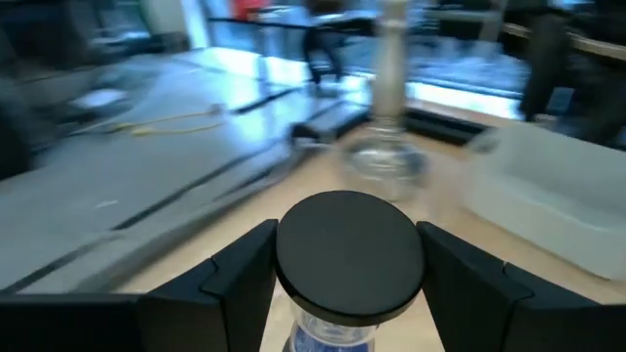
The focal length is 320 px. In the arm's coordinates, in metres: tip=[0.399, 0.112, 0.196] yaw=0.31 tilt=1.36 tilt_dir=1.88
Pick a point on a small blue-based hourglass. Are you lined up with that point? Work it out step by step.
Small blue-based hourglass: at (348, 259)
Spot straight below the gripper: (345, 234)
Gap right in the picture: about 0.000 m
Gap up in the picture: about -0.017 m
Picture right, in the arm's axes = (cos(yaw), sin(yaw)) = (cos(0.31), sin(0.31)) = (0.952, 0.305)
Picture up, in the arm's axes = (-sin(yaw), cos(yaw)) = (-0.305, 0.952)
Move = gap right * picture right + gap up * picture up = 0.000 * (0.952, 0.305) + (-0.017) * (-0.305, 0.952) = (0.005, -0.016) m
New position = tip + move = (0.399, 0.112) + (0.005, -0.016) = (0.404, 0.096) m
Length of the move = sqrt(0.005^2 + (-0.016)^2) = 0.017 m
Lined up (within 0.02 m)? 0.017 < 0.02, so yes
